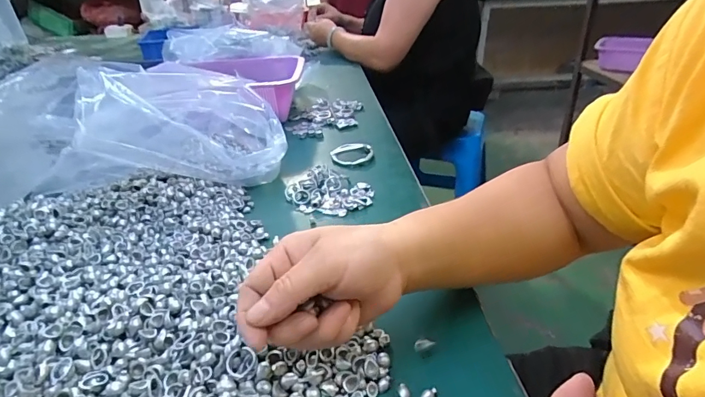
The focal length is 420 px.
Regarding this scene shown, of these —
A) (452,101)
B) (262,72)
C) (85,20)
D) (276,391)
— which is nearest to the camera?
(276,391)

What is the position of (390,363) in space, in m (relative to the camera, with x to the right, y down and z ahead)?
(0.026, 0.114, 0.292)

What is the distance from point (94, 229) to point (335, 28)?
0.834 meters

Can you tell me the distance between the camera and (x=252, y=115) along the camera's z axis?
58.0 cm

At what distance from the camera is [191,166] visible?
510 mm

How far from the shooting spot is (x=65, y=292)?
334mm

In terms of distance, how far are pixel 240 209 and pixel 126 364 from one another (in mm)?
220

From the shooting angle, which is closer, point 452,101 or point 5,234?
point 5,234

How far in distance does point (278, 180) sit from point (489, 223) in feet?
1.002

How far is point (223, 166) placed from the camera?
1.698 feet

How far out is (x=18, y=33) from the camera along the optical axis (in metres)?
1.137

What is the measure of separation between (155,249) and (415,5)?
0.826 meters

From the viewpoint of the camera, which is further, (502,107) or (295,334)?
(502,107)

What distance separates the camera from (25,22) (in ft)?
7.091

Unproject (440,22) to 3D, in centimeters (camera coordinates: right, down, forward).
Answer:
(21.6, -43.0, 103.4)

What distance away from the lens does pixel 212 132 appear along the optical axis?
589mm

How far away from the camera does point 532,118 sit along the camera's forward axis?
7.278 feet

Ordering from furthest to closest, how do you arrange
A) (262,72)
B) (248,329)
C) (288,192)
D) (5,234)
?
(262,72), (288,192), (5,234), (248,329)

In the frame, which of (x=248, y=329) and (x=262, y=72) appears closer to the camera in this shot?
(x=248, y=329)

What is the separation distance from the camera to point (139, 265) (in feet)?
1.273

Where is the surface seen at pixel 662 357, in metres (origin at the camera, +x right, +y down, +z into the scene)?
(0.154, 0.079, 0.211)

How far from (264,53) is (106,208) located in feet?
1.554

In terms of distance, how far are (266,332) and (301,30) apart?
120.7 centimetres
